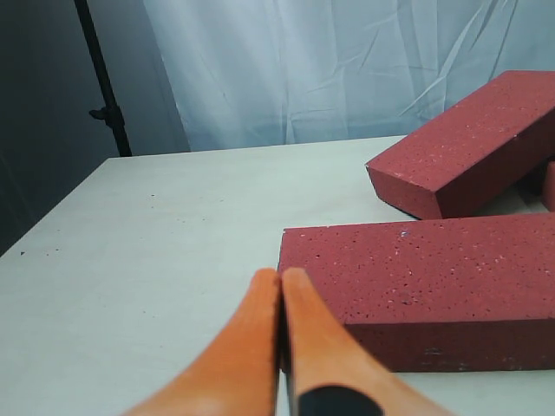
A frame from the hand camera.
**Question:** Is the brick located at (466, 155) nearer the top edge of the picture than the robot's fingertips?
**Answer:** yes

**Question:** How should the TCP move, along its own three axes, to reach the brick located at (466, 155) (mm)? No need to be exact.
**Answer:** right: 190, down: 49 and forward: 316

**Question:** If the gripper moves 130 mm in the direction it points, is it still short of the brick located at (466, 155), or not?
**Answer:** yes

